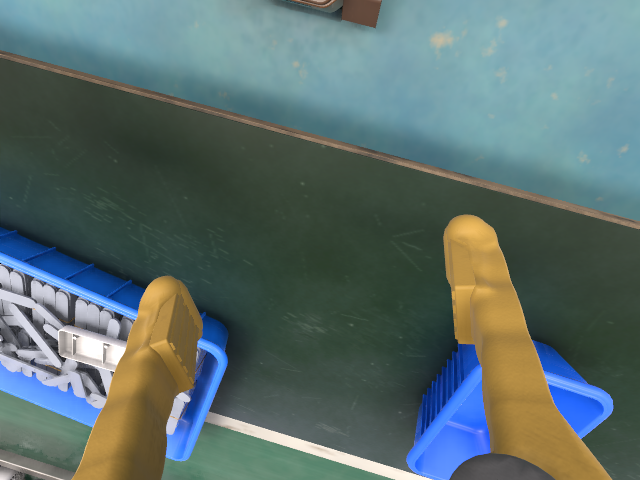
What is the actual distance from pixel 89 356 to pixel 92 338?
0.136 ft

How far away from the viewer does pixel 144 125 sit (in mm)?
328

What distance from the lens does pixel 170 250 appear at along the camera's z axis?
1.307 feet

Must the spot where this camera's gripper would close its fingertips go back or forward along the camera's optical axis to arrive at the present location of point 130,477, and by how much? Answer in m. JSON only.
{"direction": "back", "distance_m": 0.066}

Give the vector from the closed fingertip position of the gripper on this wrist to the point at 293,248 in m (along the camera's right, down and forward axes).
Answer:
(-0.027, -0.005, 0.233)

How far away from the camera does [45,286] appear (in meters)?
0.41

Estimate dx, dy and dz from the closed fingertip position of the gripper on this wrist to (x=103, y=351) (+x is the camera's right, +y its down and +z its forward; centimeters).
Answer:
(-26.7, 12.4, 27.9)

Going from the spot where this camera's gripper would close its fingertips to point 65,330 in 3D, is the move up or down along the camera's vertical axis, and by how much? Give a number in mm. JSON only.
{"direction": "down", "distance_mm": 95}

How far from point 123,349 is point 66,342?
0.08m

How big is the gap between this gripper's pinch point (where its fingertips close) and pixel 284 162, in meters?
0.21

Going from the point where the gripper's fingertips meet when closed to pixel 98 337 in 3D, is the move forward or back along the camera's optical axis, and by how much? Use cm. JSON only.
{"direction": "forward", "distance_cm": 27.1}

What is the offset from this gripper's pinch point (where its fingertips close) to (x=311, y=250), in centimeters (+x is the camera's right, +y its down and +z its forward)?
(-0.7, -0.3, 23.0)

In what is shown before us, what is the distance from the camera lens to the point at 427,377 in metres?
0.43

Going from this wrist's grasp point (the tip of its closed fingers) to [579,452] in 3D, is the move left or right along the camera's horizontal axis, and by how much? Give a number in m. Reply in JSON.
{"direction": "right", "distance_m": 0.042}

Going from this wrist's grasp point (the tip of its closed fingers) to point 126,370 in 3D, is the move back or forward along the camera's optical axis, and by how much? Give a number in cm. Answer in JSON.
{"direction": "back", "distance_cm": 4.1}

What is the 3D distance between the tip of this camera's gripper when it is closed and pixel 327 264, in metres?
0.24

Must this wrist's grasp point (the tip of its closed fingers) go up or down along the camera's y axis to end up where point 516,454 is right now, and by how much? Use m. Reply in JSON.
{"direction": "down", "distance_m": 0.020}

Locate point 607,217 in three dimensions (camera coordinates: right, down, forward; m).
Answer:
(0.258, -0.020, 0.300)

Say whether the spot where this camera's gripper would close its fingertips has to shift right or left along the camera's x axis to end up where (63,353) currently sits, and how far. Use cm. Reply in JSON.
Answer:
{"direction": "left", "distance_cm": 32.1}

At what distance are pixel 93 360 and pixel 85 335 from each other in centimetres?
4.1
